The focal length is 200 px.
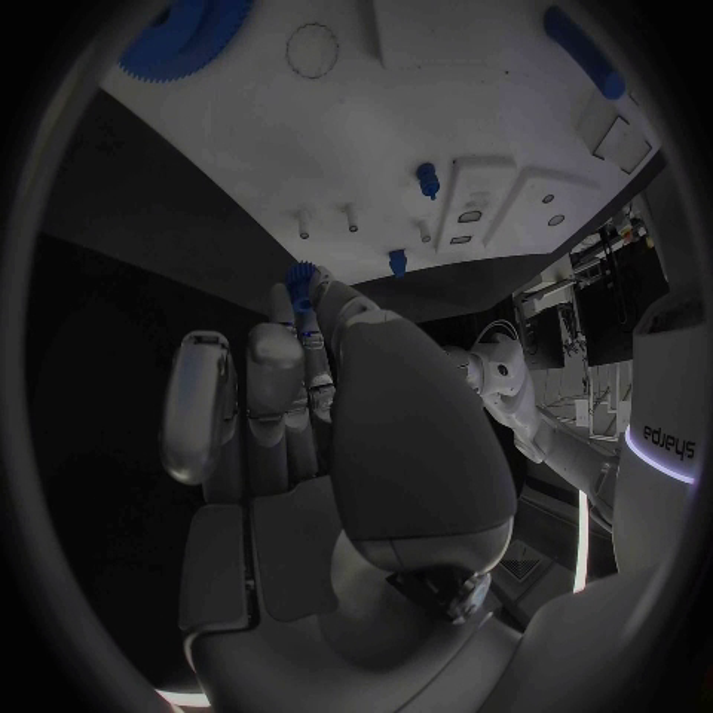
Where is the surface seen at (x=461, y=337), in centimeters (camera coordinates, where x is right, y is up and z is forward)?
(77.0, 9.8, 128.0)

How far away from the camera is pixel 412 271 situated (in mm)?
282

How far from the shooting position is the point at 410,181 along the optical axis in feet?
0.422

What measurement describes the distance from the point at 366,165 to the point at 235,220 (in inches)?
4.36

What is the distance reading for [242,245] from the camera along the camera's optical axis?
6.60 inches

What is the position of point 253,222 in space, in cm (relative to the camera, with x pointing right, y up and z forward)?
(-8.4, 9.1, 14.3)

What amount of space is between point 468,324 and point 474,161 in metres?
1.350

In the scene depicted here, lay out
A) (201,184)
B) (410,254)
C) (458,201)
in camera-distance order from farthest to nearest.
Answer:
(410,254) → (458,201) → (201,184)

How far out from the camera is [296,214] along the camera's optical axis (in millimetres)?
147

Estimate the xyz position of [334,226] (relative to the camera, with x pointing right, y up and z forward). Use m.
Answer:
(-0.016, 0.096, 0.170)

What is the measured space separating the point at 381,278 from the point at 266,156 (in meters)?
0.223

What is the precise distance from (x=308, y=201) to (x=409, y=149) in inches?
3.18

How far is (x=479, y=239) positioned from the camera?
19.7 centimetres

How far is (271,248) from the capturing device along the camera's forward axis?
184mm

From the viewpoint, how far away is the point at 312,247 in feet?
0.640

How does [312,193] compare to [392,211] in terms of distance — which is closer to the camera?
[312,193]

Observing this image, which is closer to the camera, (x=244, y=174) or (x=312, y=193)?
(x=244, y=174)

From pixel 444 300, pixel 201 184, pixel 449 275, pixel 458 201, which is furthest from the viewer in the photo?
pixel 444 300

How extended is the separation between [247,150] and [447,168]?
0.138 meters

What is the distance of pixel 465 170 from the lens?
106 mm

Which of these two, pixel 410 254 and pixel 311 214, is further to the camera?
pixel 410 254

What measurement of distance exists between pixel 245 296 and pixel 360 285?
177 millimetres

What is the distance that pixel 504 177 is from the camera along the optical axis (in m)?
0.108
